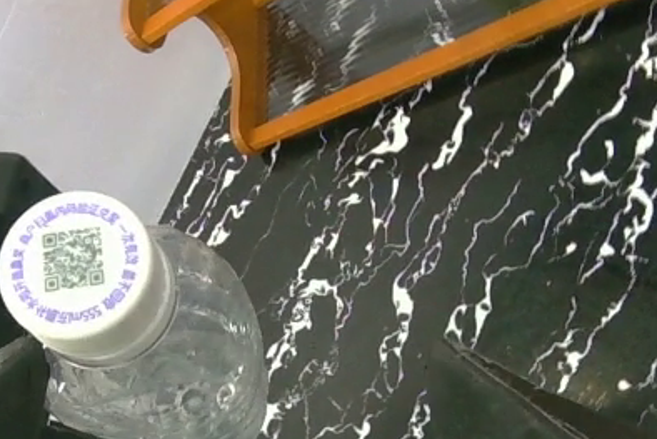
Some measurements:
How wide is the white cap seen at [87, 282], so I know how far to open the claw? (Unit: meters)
~0.027 meters
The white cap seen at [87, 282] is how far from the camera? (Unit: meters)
~0.115 meters
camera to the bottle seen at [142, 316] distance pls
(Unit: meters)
~0.120 meters
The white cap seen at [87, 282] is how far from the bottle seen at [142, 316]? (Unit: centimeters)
~1.2 centimeters
